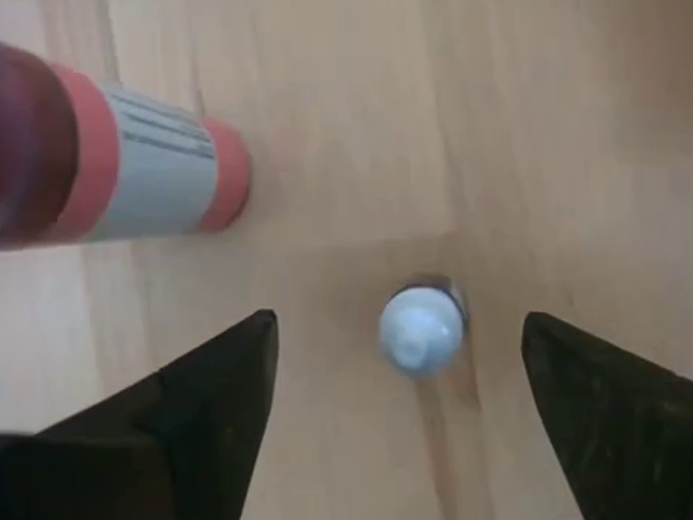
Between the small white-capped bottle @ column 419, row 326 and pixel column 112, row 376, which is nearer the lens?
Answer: The small white-capped bottle @ column 419, row 326.
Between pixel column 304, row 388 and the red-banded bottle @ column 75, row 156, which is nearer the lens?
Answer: The red-banded bottle @ column 75, row 156.
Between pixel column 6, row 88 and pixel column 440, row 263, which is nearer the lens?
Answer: Pixel column 6, row 88.
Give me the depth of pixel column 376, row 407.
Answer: 14.3 cm.
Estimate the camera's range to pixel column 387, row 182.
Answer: 13.7 cm.
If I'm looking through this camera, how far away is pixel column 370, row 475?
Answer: 14.5 cm.
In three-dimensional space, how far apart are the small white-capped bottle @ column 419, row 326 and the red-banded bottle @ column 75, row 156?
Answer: 7.0 cm.
